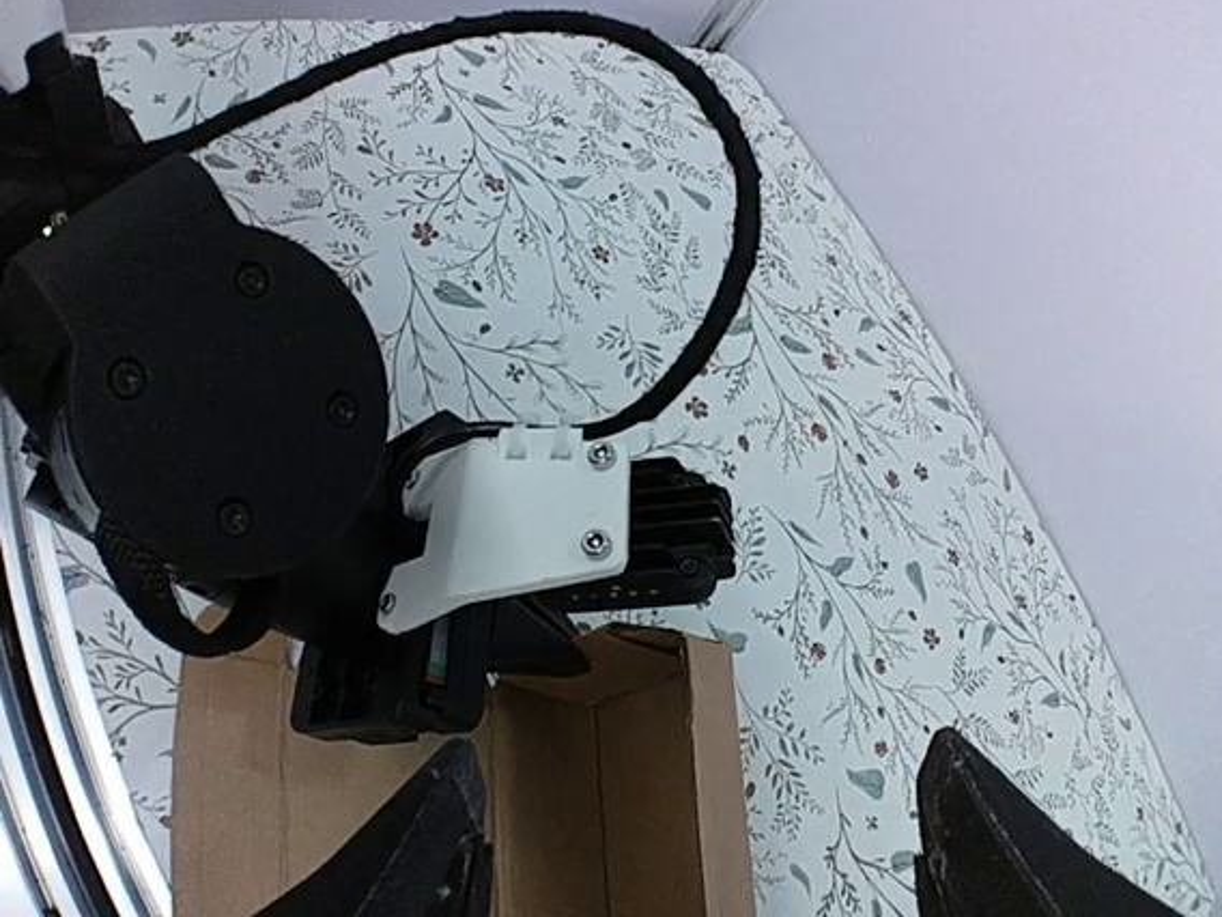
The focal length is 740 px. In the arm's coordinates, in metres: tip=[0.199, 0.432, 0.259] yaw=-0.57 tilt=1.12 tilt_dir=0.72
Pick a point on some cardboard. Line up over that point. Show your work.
Cardboard: at (609, 765)
Spot straight below the gripper: (408, 806)
Gap right in the image ≈ 0.081 m
Gap up in the image ≈ 0.027 m
Image right, in the arm's axes = (cos(yaw), sin(yaw)) = (cos(-0.57), sin(-0.57)) = (0.842, -0.540)
Image up, in the arm's axes = (-sin(yaw), cos(yaw)) = (0.540, 0.842)
Move = gap right × image right + gap up × image up = 0.081 × (0.842, -0.540) + 0.027 × (0.540, 0.842) = (0.083, -0.021) m
New position = tip + move = (0.199, 0.432) + (0.083, -0.021) = (0.282, 0.411) m
Distance to move = √(0.083² + (-0.021)²) = 0.086 m
Already lined up (within 0.02 m)? 0.086 ≥ 0.02, so no
